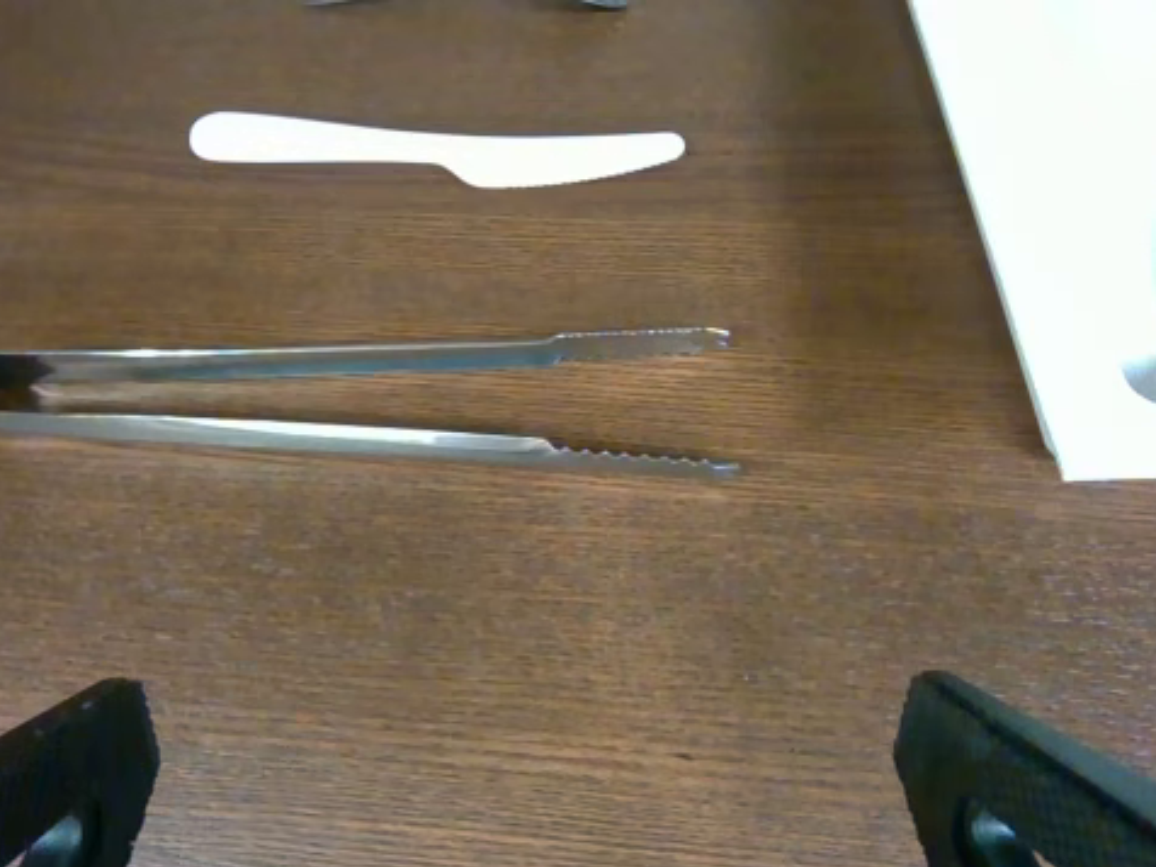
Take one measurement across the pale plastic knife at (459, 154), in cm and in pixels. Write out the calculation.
Real span ≈ 17.1 cm
Opposite edges: (190, 142), (660, 164)
Apparent span = √((660 − 190)² + (164 − 142)²) = 471 px
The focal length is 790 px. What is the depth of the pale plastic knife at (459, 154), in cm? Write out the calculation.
Depth = focal length × real span ÷ apparent span = 790 × 17.1 ÷ 471 = 28.7 cm
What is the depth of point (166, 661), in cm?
20.1
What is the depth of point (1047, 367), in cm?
16.0
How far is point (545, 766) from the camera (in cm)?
18.1
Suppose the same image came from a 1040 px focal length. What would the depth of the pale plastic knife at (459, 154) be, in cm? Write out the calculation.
Depth = focal length × real span ÷ apparent span = 1040 × 17.1 ÷ 471 = 37.8 cm
